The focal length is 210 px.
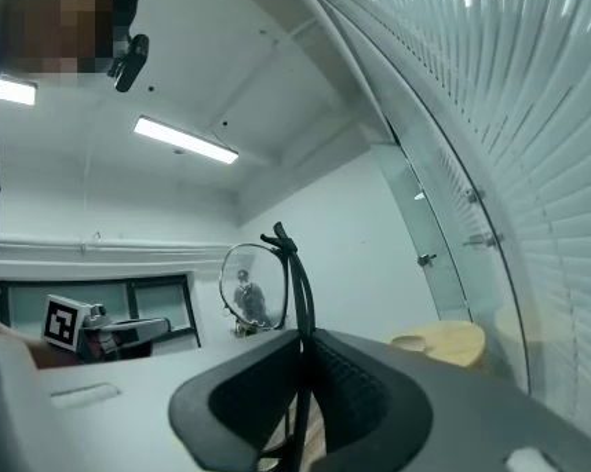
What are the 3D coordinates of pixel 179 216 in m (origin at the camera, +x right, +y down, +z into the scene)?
(-1.814, -0.292, 3.043)

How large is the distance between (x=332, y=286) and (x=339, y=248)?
0.526 meters

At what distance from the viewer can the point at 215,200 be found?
11.944 feet

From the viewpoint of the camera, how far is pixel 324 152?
111.53 inches

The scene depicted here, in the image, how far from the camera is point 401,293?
220.4 cm

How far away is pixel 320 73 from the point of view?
2.010m

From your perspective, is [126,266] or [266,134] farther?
[266,134]

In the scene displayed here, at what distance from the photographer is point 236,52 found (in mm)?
1610

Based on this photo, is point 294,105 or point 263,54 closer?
point 263,54

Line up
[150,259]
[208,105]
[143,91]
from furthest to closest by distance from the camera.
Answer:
[150,259], [208,105], [143,91]

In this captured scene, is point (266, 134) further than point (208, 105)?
Yes

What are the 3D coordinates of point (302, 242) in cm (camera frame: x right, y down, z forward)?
(9.8, 10.0, 300.7)

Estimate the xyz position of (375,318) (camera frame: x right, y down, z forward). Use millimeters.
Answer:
(970, 1021, 2367)

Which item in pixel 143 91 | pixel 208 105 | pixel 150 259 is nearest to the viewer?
pixel 143 91

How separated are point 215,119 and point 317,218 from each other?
6.159 ft

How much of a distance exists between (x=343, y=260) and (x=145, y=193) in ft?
9.825

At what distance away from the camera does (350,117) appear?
8.528 ft

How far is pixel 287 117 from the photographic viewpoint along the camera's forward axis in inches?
105.56

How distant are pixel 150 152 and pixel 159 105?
79.3 cm

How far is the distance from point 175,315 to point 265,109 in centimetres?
322.0

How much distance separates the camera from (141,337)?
9.75 inches

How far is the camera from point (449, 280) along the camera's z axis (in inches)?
74.79

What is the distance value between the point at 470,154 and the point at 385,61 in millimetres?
396
